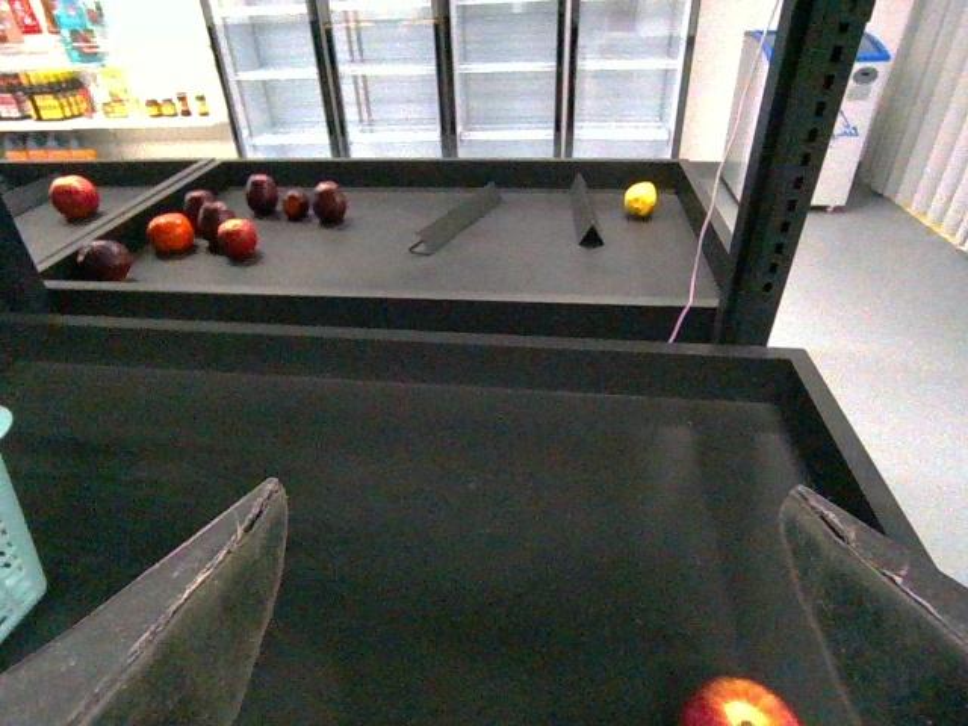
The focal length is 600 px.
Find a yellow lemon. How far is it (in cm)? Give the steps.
Position in the image: (640, 198)
Endpoints: (640, 182), (640, 220)
Size in pixels = 220 - 182 = 38 px
Physical size ≈ 8.0 cm
Distance = focal length * physical size / size in pixels = 600 * 8.0 / 38 = 126.3 cm
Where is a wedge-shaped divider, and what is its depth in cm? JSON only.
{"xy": [586, 214], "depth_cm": 121.4}
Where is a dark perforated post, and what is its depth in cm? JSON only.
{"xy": [788, 152], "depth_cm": 62.0}
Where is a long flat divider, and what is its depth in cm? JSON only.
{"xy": [456, 223], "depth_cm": 125.8}
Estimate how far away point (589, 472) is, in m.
0.68
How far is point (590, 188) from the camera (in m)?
1.44
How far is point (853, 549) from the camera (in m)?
0.08
